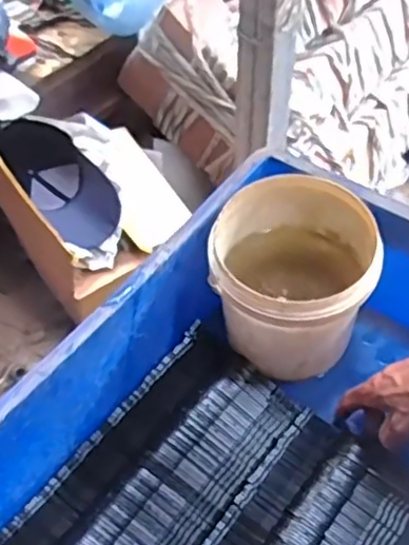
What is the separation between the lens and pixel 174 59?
5.217ft

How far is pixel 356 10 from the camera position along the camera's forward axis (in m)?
1.92

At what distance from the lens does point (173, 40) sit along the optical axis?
5.252 ft

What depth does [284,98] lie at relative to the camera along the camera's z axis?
1.37 m

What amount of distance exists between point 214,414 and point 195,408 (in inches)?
0.78

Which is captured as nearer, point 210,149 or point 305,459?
point 305,459

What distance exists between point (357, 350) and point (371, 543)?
8.81 inches

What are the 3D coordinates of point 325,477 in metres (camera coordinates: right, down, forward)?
(0.112, 0.190, 0.593)

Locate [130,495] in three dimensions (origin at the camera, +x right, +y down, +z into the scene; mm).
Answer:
(-69, 205, 594)

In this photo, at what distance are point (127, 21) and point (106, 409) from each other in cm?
124.0

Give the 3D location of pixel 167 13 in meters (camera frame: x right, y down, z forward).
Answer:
(-0.076, -0.555, 1.588)

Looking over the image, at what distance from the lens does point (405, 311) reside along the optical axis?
2.364 ft

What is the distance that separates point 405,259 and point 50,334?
1101 mm

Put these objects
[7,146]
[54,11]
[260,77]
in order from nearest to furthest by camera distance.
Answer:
[260,77] → [7,146] → [54,11]

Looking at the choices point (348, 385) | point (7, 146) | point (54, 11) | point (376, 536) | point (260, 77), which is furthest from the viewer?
point (54, 11)

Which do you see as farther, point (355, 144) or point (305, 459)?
point (355, 144)

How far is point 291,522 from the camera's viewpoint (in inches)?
22.34

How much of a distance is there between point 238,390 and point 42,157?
1.00 metres

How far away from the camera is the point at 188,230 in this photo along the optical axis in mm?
643

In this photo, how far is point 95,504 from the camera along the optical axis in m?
0.59

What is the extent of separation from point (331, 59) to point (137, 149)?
0.54 metres

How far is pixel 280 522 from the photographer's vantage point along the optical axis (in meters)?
0.57
